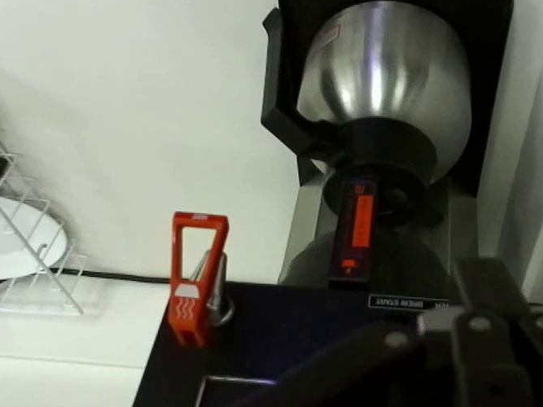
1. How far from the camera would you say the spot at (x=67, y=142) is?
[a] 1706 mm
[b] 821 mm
[b] 821 mm
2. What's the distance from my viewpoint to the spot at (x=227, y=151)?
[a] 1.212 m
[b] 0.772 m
[b] 0.772 m
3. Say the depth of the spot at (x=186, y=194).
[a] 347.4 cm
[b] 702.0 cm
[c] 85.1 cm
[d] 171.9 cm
[c] 85.1 cm
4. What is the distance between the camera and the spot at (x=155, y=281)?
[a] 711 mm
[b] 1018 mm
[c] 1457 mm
[b] 1018 mm
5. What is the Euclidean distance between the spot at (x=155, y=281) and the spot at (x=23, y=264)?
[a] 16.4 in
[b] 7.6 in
[b] 7.6 in
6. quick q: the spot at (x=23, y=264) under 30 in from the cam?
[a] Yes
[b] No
[b] No
